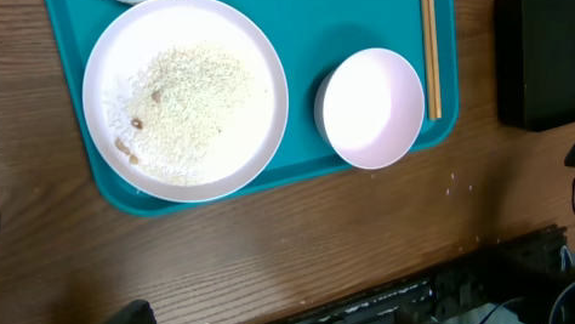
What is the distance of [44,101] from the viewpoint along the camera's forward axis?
0.335 metres

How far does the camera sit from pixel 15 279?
0.342 metres

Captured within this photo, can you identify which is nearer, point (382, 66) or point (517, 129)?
point (382, 66)

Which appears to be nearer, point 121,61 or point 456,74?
point 121,61

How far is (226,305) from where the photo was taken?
0.421 metres

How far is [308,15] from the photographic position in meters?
0.413

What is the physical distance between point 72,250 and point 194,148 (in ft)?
0.488

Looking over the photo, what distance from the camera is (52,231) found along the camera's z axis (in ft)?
1.146

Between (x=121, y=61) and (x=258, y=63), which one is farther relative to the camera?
(x=258, y=63)

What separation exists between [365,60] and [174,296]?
31.3 cm

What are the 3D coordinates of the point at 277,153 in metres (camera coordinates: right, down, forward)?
(-0.011, -0.009, 0.418)

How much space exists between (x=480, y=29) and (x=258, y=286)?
1.355 feet

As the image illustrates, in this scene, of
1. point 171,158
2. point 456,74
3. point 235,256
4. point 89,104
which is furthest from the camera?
point 456,74

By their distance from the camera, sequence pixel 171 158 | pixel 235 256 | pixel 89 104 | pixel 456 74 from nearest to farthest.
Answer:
pixel 89 104
pixel 171 158
pixel 235 256
pixel 456 74

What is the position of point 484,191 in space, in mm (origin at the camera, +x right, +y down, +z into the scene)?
(267, 40, 540)

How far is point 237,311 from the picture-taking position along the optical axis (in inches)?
16.79

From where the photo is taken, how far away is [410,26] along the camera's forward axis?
1.509 feet

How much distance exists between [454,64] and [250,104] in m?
0.250

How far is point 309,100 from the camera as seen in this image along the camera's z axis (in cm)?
42.4

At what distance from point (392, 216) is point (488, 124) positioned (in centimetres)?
18.2

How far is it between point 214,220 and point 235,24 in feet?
0.633

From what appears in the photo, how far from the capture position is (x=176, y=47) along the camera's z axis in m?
0.363

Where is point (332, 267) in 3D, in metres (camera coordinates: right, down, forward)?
(0.054, 0.126, 0.466)
